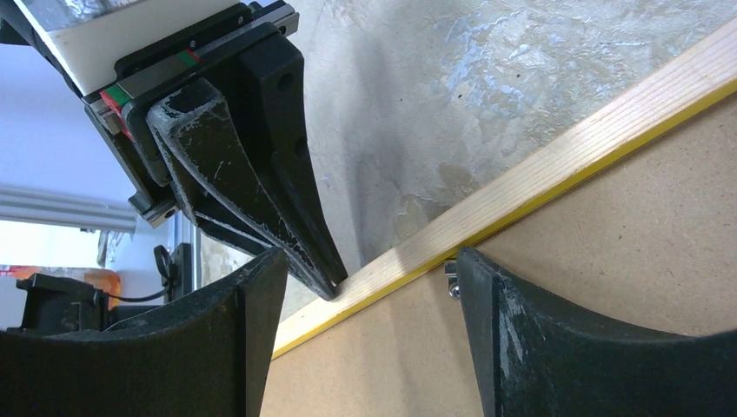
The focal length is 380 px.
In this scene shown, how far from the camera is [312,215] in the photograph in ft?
0.567

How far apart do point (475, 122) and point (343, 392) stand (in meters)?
0.155

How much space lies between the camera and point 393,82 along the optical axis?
219 millimetres

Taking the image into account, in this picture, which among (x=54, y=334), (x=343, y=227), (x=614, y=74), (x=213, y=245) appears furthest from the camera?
(x=213, y=245)

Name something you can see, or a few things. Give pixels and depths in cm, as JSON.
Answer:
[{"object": "red-green strip", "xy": [112, 96], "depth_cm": 10.6}]

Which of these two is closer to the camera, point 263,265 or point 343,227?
point 263,265

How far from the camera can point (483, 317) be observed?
11.5 cm

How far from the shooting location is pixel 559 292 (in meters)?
0.131

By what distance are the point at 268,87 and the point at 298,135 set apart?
0.030 meters

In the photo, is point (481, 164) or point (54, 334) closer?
point (481, 164)

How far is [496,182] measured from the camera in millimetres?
139

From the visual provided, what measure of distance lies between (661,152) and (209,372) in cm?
14.0

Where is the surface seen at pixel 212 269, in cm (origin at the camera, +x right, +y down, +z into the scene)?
(-16.9, 5.7, 38.9)

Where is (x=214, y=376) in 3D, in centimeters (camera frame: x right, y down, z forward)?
(-3.5, 3.5, 8.2)

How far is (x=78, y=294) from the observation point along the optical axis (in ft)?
1.148

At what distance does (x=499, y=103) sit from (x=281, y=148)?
0.311 ft

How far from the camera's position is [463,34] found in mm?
184

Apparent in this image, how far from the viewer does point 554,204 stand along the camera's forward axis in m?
0.136
